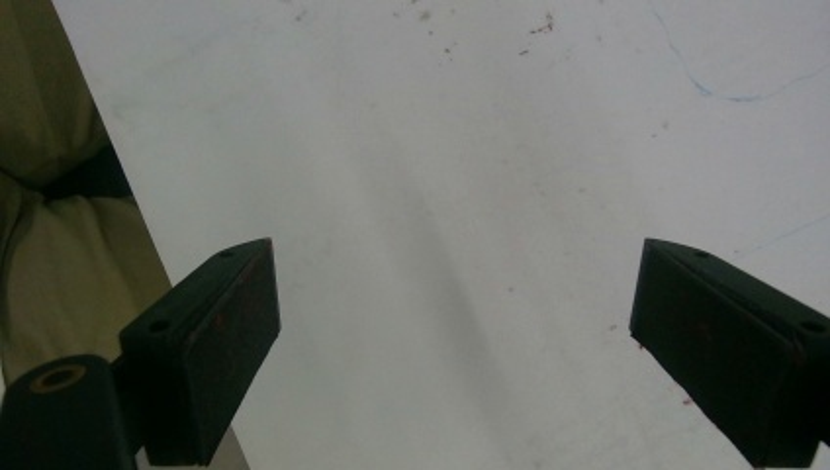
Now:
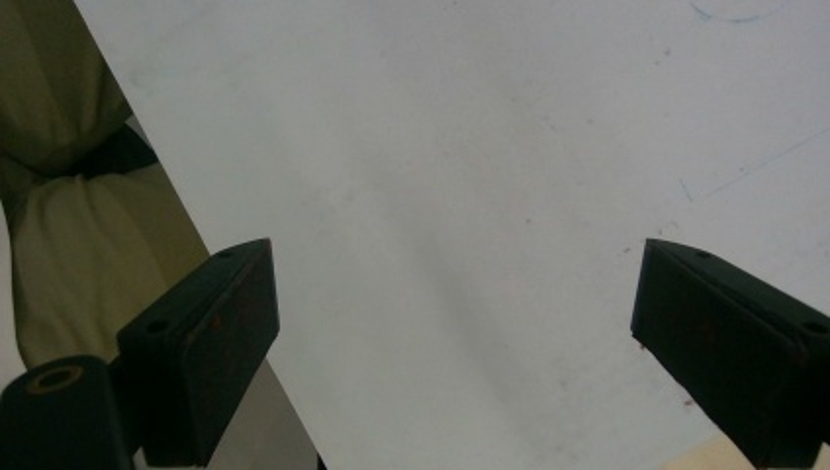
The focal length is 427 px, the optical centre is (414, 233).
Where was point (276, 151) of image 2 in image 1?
[256, 198]
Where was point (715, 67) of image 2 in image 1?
[713, 144]
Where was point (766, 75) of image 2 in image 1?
[764, 156]
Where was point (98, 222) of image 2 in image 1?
[76, 243]
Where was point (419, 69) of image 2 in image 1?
[410, 124]
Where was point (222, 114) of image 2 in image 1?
[204, 155]
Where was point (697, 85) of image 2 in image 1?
[694, 161]
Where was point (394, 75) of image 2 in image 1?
[383, 128]
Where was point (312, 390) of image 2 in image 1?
[272, 451]
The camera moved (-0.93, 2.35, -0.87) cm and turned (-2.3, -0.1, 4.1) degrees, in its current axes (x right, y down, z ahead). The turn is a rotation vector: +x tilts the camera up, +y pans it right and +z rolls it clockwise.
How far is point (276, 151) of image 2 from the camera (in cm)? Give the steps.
Same point in image 1: (256, 198)
Lens distortion: small
Corrected for the turn = (256, 198) rotated by (2.3, 0.1, -4.1) degrees = (254, 192)
Shift in y = 192 - 151 = 41 px
Pixels from centre = 192 - 233 = -41 px
Depth = (focal length · move down - pixels from centre · move ahead) / shift = (427 · 2.35 - (-41) · (-0.87)) / 41 = (1003.45 - 35.67) / 41 = 967.78 / 41 = 23.6 cm
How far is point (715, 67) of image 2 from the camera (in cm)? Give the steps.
Same point in image 1: (713, 144)
Lens distortion: small
Corrected for the turn = (713, 144) rotated by (2.3, 0.1, -4.1) degrees = (709, 104)
Shift in y = 104 - 67 = 37 px
Pixels from centre = 104 - 233 = -129 px
Depth = (focal length · move down - pixels from centre · move ahead) / shift = (427 · 2.35 - (-129) · (-0.87)) / 37 = (1003.45 - 112.23) / 37 = 891.22 / 37 = 24.1 cm
